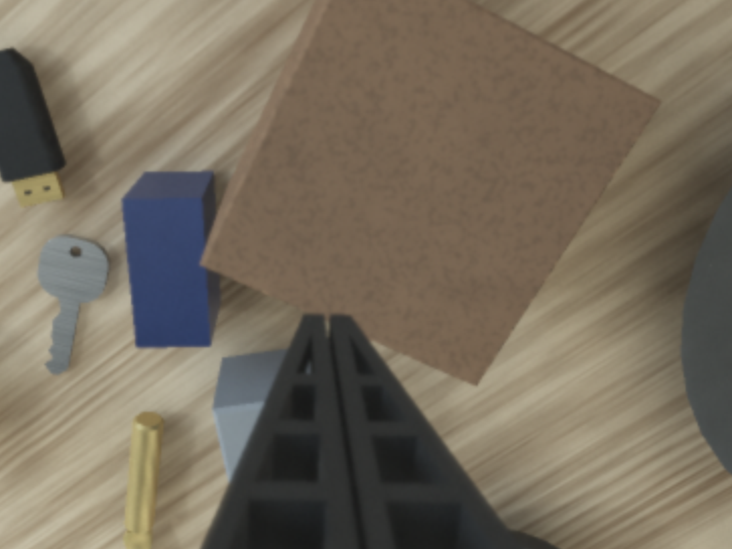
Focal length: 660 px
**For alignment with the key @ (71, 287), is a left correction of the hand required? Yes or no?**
Yes.

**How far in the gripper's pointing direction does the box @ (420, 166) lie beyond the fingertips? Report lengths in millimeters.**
Approximately 20 millimeters.

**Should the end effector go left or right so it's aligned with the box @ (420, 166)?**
Right.

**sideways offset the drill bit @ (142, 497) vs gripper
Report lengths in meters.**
0.059 meters left.

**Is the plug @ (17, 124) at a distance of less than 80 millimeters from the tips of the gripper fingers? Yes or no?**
No.

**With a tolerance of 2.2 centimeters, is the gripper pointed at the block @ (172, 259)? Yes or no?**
No.

